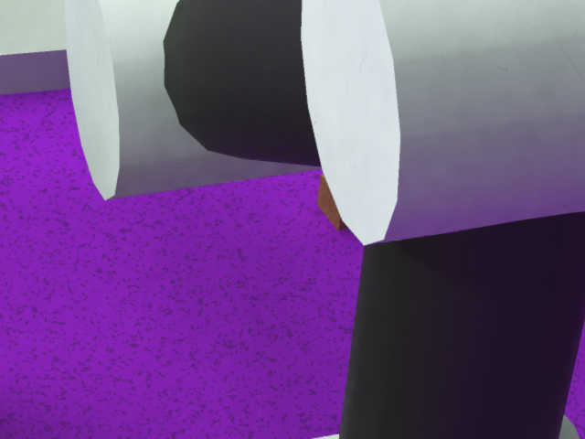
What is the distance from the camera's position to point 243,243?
1280 millimetres

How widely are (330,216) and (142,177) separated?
0.295 metres

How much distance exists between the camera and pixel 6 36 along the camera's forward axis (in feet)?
4.471

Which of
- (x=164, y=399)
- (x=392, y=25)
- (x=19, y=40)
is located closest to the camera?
(x=392, y=25)

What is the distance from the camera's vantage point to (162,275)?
1.261m

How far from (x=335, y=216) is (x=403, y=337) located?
0.469 m

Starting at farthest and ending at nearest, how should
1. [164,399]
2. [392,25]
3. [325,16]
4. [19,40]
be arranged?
[19,40] > [164,399] > [325,16] > [392,25]

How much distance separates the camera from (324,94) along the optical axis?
792 millimetres

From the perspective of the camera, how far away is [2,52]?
1319 mm

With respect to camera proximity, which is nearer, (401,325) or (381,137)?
(381,137)

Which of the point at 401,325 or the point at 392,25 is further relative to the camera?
the point at 401,325

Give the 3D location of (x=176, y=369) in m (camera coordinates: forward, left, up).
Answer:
(1.222, 0.053, -0.068)

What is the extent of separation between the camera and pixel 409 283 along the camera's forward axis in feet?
2.642

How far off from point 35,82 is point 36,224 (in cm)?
9.2

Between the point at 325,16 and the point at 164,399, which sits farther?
the point at 164,399

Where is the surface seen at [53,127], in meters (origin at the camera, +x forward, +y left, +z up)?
(1.324, 0.119, 0.046)

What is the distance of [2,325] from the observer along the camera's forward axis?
1.231 m

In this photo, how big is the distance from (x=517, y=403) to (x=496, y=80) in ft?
0.467

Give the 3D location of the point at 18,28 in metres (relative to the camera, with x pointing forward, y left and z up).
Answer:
(1.367, 0.140, 0.098)

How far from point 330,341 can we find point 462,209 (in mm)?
495

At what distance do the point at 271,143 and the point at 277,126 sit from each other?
2.7 cm

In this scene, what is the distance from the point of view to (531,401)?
0.836m

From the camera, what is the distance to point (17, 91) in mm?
1338
